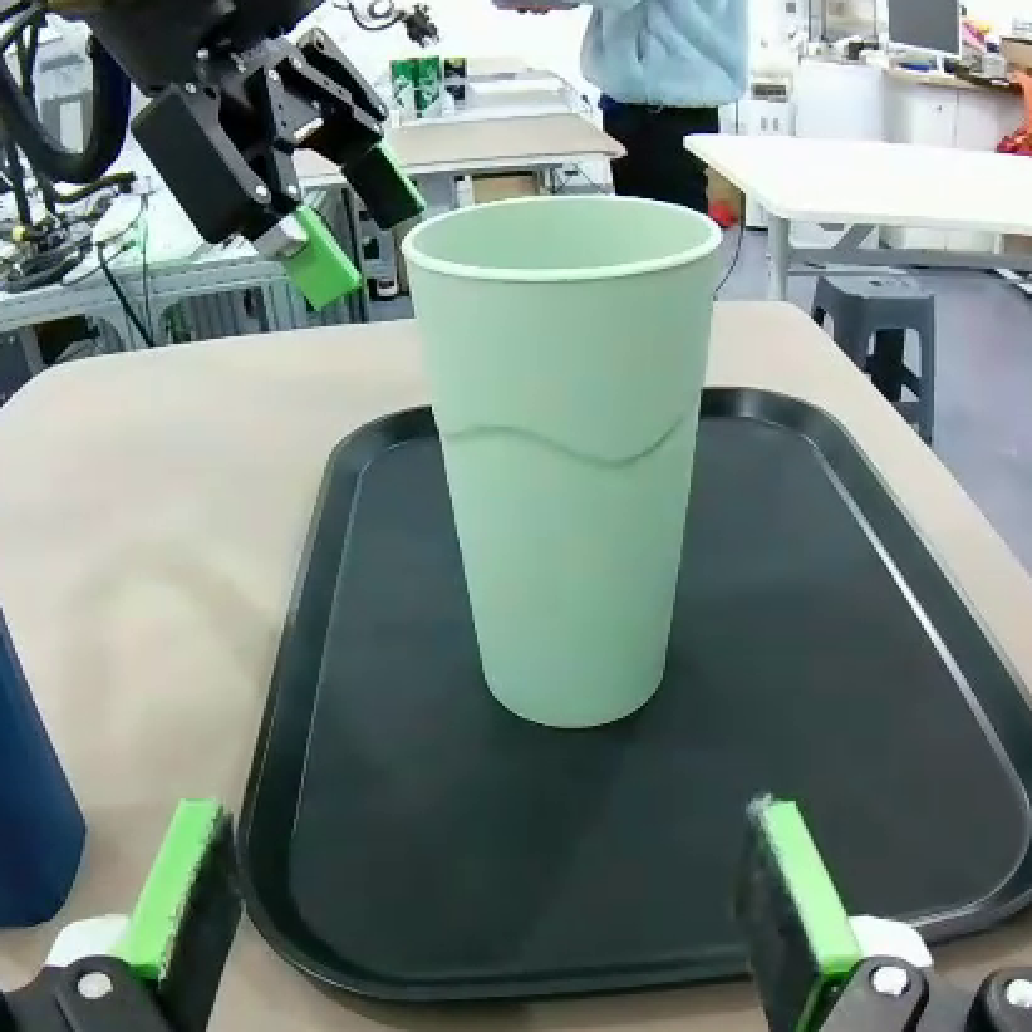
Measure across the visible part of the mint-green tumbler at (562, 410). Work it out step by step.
Real span: about 17.4 cm
Opposite edges: (562, 197), (562, 726)
Span in the image = 726 - 197 = 529 px
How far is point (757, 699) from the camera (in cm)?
30.6
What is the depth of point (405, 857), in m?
0.263
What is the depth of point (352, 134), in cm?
38.4
